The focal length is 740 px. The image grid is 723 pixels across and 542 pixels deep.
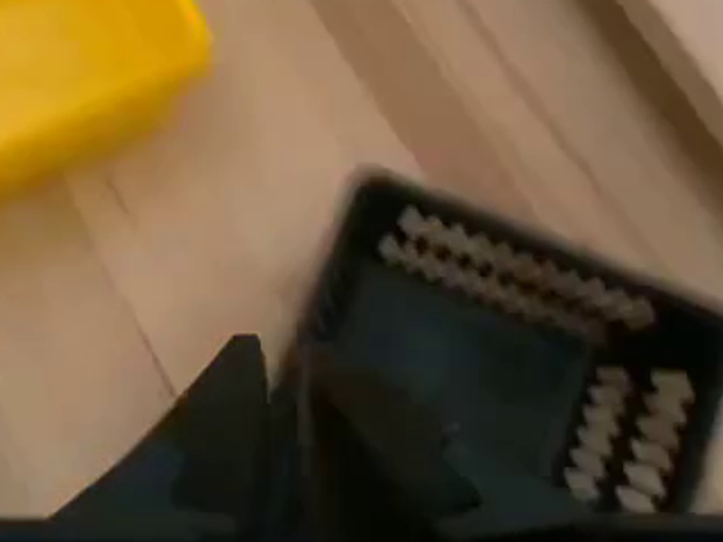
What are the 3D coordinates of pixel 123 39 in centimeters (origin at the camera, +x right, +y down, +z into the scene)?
(-8.9, -8.7, 26.2)

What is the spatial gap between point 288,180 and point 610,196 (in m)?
0.114

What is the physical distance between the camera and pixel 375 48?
278 mm

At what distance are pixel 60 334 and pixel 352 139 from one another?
12.5 cm

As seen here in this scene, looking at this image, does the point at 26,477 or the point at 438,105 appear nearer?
the point at 26,477

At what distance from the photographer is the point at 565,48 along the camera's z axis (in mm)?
288

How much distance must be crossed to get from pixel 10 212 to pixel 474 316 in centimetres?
16.7

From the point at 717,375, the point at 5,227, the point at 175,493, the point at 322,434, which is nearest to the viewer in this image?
the point at 175,493

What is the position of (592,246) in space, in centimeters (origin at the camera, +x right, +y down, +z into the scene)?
(7.9, -0.9, 27.6)

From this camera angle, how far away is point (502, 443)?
256mm

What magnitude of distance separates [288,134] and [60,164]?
83 mm

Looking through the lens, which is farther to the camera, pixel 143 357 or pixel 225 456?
pixel 143 357

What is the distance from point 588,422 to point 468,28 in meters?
0.146

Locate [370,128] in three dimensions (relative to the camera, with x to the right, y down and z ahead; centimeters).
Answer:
(0.3, -5.2, 27.2)

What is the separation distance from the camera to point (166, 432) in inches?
2.83

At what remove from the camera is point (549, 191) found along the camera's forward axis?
0.278m

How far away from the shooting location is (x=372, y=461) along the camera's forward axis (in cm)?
7.7

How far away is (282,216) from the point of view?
0.262m

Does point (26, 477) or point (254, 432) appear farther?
point (26, 477)

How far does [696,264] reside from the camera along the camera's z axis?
0.281 meters

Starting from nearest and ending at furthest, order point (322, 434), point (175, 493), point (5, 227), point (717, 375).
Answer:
point (175, 493) < point (322, 434) < point (717, 375) < point (5, 227)

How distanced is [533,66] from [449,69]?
0.101ft

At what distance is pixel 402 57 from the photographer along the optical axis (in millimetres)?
279
